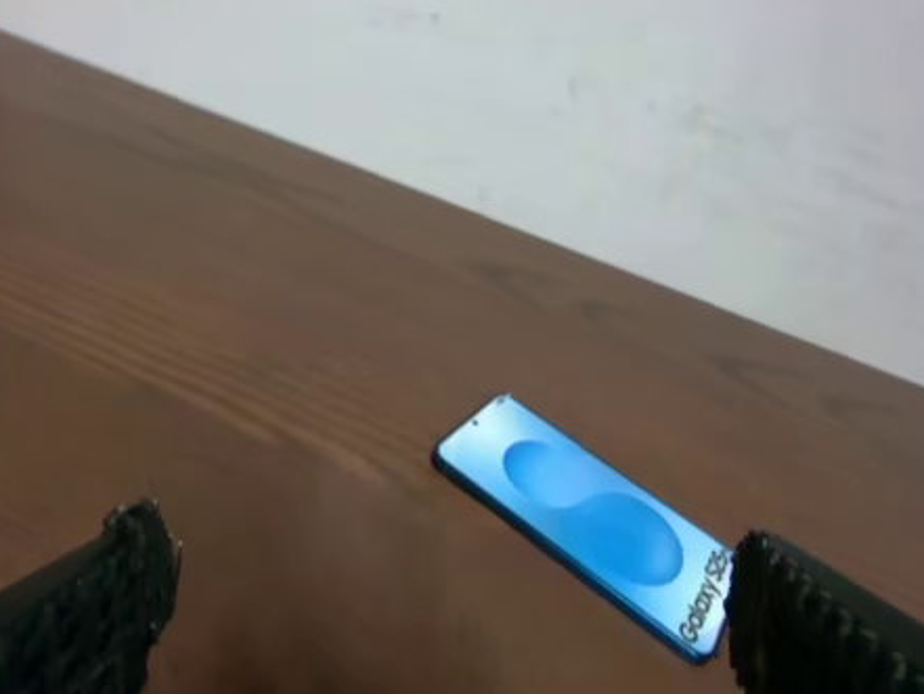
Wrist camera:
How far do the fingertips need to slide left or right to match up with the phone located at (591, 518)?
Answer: 7.0 cm to the right
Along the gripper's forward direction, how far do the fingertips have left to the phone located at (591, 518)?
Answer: Approximately 19.1 cm
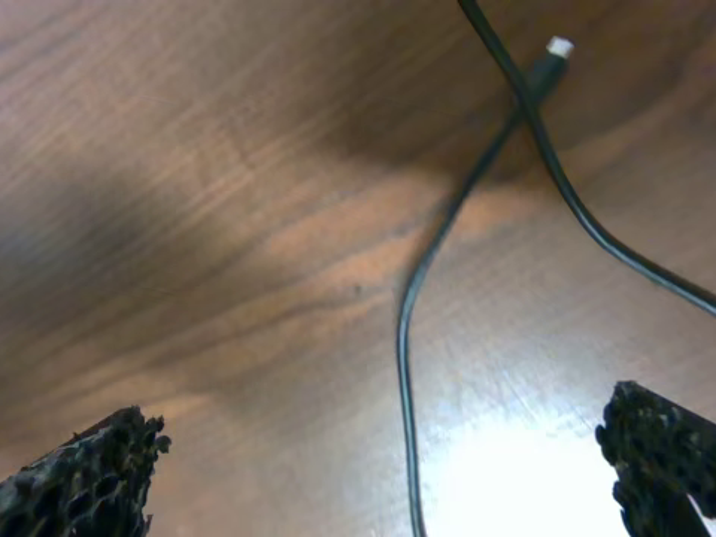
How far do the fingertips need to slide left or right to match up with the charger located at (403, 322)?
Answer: 1.7 cm to the right
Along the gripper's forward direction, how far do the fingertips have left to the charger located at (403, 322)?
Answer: Approximately 11.2 cm
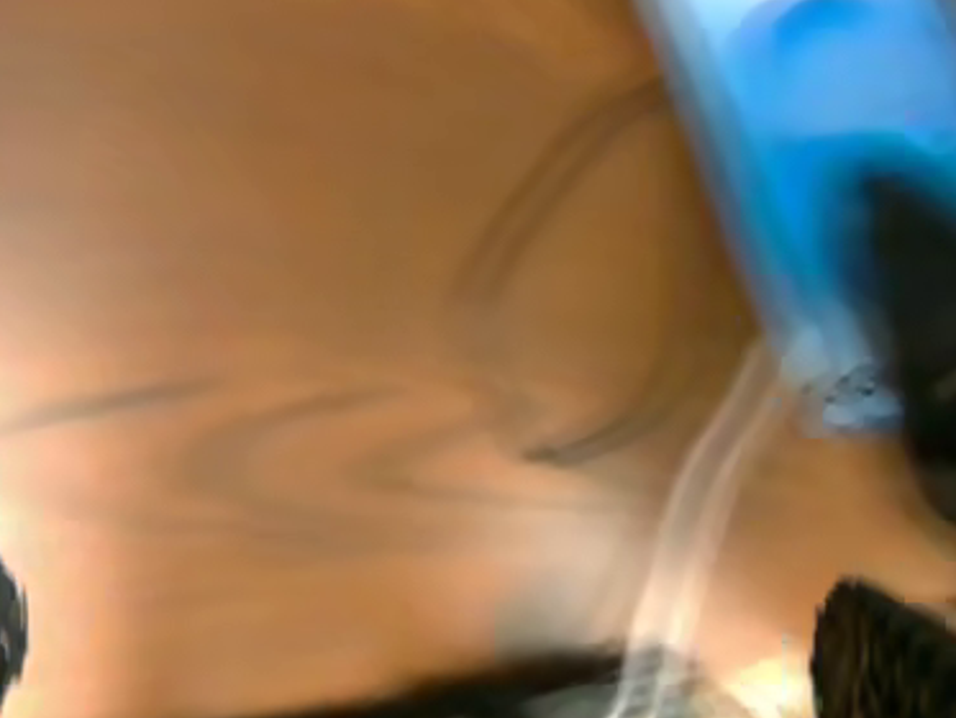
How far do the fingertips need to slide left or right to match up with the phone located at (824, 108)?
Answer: 12.2 cm to the right
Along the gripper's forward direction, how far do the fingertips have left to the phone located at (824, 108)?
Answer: Approximately 18.2 cm
